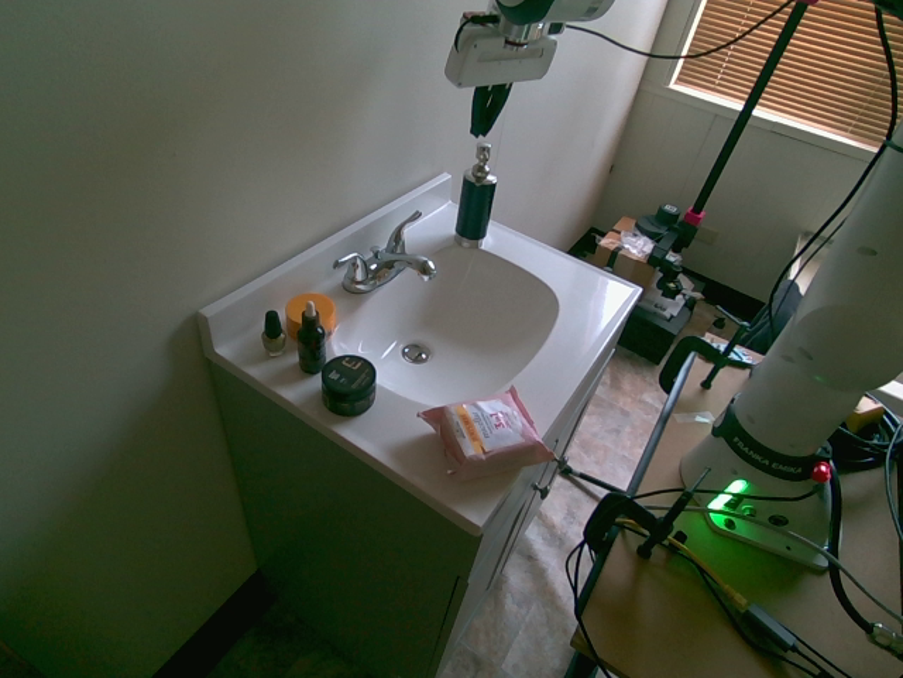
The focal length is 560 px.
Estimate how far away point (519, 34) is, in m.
0.804
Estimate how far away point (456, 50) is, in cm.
80.6
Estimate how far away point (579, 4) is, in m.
0.697
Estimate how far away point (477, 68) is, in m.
0.829
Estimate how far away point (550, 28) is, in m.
0.841
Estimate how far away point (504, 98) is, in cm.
92.2
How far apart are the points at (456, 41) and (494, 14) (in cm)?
6.9
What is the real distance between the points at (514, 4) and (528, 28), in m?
0.143
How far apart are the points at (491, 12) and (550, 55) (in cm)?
14.5
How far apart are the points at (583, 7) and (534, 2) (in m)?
0.090
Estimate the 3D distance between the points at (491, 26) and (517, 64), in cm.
8.2
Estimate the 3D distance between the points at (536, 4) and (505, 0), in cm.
4.1
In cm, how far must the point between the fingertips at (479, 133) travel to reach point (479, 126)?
3.0
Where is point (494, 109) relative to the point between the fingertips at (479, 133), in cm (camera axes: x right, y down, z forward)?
2.5, -2.9, -3.0
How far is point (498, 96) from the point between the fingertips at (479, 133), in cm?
7.0
